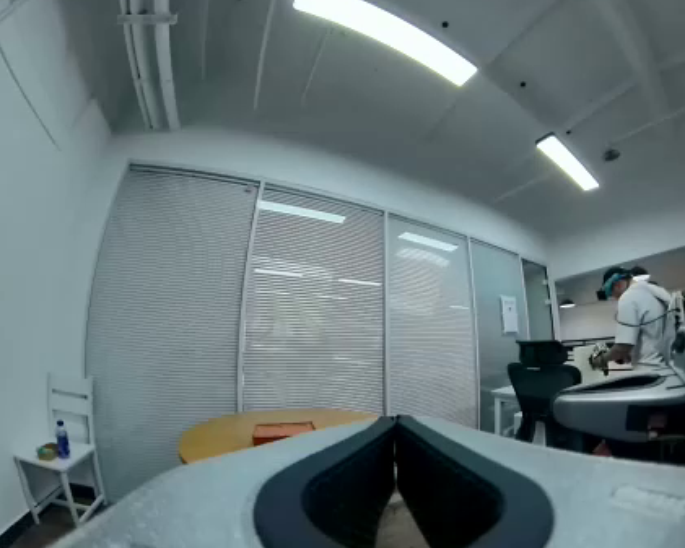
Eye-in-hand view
| depth to the spot at pixel 378,127 | 2.6 m |
| distance from camera to the spot at pixel 243,262 | 1.8 m |
| est. distance the spot at pixel 207,317 to the spot at pixel 378,127 | 2.5 m |
| measured distance the spot at pixel 599,104 to the spot at pixel 410,366 | 3.7 m |
| camera-to-spot at pixel 599,104 distance | 1.6 m |
| shallower of the spot at pixel 523,93 and the spot at pixel 207,317 | the spot at pixel 207,317 |
| the spot at pixel 410,366 z distance from camera | 2.0 m |
